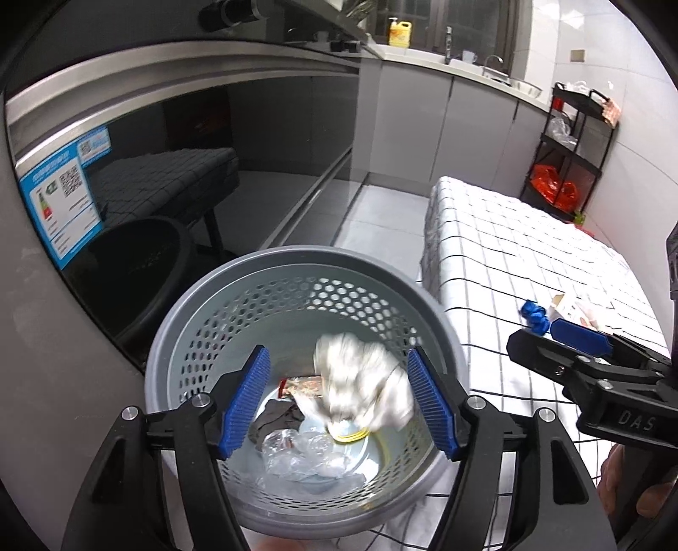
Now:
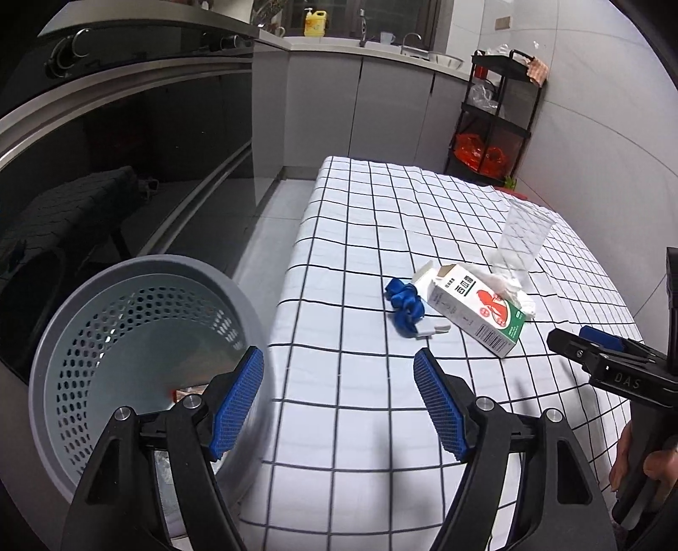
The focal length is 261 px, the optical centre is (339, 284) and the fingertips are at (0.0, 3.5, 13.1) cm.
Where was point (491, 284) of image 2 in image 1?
[587, 313]
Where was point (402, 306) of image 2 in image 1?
[538, 323]
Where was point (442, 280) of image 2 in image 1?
[558, 306]
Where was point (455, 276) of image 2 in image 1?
[565, 304]
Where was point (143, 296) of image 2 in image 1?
[296, 284]
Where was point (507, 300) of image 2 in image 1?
[596, 327]
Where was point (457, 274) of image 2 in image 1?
[566, 303]
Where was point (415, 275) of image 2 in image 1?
[537, 300]
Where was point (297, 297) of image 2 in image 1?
[464, 306]
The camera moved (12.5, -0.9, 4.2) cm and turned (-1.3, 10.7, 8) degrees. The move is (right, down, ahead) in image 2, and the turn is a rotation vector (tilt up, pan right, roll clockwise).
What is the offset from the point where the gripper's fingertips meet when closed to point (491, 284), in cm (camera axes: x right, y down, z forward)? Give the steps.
Match in image 1: (587, 313)
Lens distortion: too large to triangulate
Estimated depth ≈ 24.1 cm
Right of the camera ≈ 16.0 cm
Down from the camera ≈ 0.0 cm
From the fingertips = (right, down, depth) - fingertips = (16.0, 0.0, 24.1) - (0.0, 3.5, 13.1) = (16.0, -3.5, 11.0) cm
Between the fingers? no
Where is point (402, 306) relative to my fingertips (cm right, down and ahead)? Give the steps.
Match in image 1: (538, 323)
Lens distortion: too large to triangulate
Estimated depth ≈ 21.8 cm
Right of the camera ≈ 5.4 cm
Down from the camera ≈ 1.9 cm
From the fingertips = (right, down, depth) - fingertips = (5.4, 1.9, 21.8) - (0.0, 3.5, 13.1) = (5.4, -1.6, 8.7) cm
Between the fingers? no
